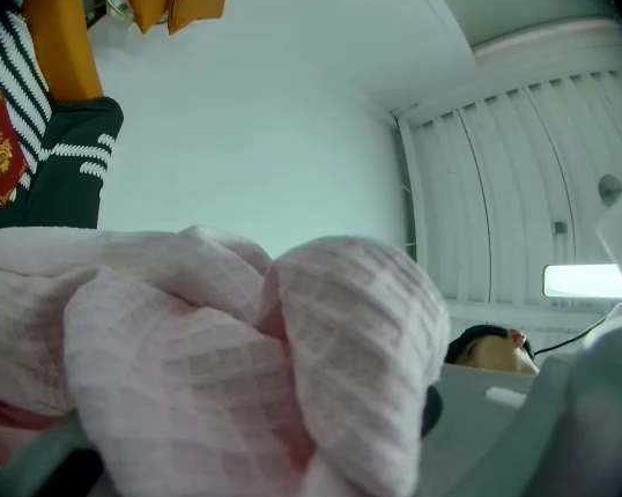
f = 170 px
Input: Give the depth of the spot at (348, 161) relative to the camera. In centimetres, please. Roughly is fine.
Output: 119cm
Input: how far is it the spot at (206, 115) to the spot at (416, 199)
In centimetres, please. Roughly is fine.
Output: 175cm
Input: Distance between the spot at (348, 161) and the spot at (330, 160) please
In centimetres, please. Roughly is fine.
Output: 19cm
